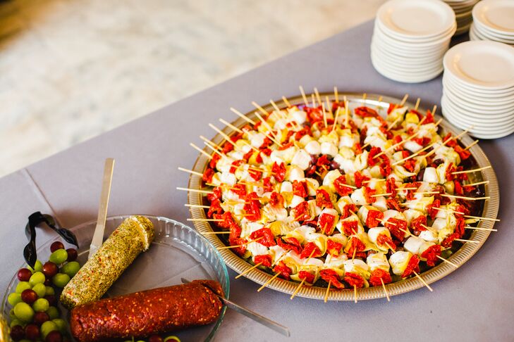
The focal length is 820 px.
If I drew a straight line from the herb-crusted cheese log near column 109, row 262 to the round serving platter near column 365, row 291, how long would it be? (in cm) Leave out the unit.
40.9

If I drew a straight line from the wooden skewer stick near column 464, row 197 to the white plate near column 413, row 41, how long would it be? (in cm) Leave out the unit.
38.1

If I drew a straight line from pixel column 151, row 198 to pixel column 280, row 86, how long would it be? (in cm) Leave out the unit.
39.4

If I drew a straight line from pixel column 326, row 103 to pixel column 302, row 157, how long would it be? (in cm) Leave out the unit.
21.8

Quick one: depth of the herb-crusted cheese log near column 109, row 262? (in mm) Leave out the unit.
1317

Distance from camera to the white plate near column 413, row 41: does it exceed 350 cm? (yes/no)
No

